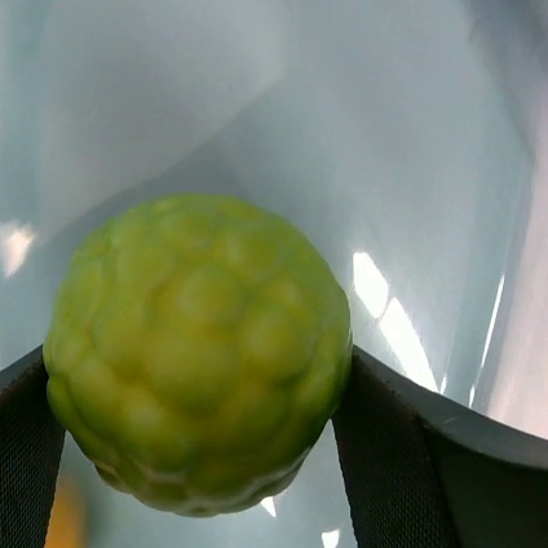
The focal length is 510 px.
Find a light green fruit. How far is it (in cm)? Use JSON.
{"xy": [198, 349], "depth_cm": 9.5}
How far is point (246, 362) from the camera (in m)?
0.097
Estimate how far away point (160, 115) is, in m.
0.175
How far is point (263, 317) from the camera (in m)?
0.101
